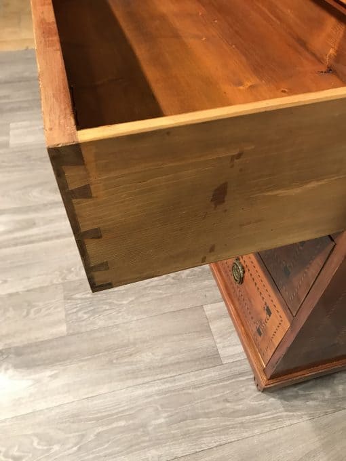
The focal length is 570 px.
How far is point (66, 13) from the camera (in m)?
1.166
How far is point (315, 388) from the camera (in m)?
1.547
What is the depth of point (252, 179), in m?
0.929
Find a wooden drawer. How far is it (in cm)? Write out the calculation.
Position in the image: (258, 303)
Endpoints: (239, 258), (274, 350)
Size in the image = sqrt((274 - 239)**2 + (350 - 258)**2) = 98 px
Actual size ~ 25.0 cm
Distance from the camera = focal length * actual size / size in the image = 570 * 25.0 / 98 = 145.4 cm
